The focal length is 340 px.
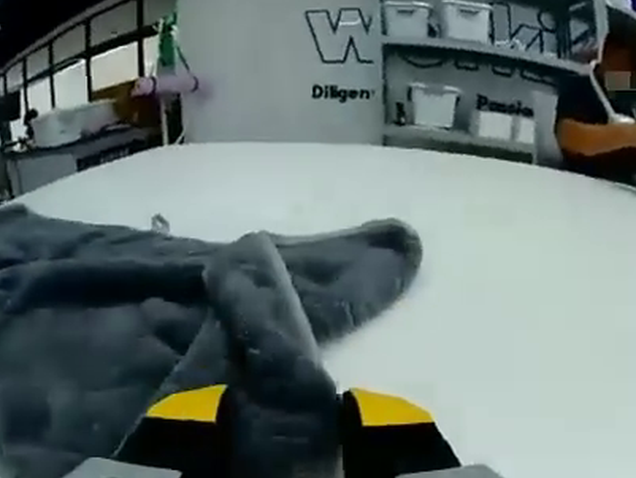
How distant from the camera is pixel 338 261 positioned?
255mm

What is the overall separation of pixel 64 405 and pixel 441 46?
208.7 centimetres

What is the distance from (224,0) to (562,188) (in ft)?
9.060

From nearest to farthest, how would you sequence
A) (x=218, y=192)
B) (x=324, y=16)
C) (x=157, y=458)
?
1. (x=157, y=458)
2. (x=218, y=192)
3. (x=324, y=16)

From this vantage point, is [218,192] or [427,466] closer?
[427,466]

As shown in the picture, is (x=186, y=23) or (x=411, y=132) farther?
(x=186, y=23)

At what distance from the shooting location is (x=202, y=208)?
436 mm

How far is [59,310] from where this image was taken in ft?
0.666

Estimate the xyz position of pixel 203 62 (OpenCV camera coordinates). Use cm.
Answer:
(-92.7, -147.3, 239.9)

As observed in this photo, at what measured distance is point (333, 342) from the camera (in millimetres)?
201

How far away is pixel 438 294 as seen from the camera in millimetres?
247

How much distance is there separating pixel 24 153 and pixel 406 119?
9.440ft

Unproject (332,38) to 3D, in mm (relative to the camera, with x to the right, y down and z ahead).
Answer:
(141, -1558, 2288)

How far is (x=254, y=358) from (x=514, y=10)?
2.928m

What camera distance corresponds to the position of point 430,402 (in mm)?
154

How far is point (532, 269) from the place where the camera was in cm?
27.8

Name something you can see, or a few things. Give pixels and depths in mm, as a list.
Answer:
- gray towel (159, 324): 203 mm

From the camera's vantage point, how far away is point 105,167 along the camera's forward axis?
2.580 ft
